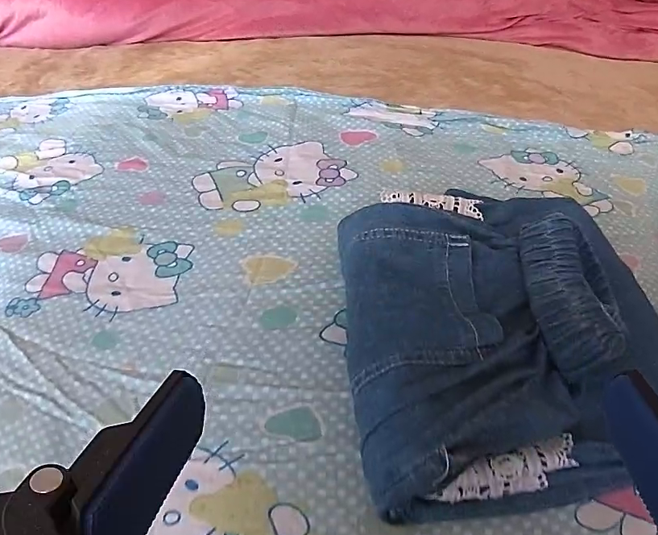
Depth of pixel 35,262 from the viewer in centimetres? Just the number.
32.9
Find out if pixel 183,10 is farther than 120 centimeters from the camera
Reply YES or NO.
NO
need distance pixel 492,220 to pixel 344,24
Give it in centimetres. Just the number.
51.8
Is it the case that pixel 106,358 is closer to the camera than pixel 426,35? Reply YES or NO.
YES
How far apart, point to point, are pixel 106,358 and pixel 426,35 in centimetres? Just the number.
70.5
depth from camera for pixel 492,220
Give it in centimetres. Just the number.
33.0
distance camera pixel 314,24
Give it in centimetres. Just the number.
69.9
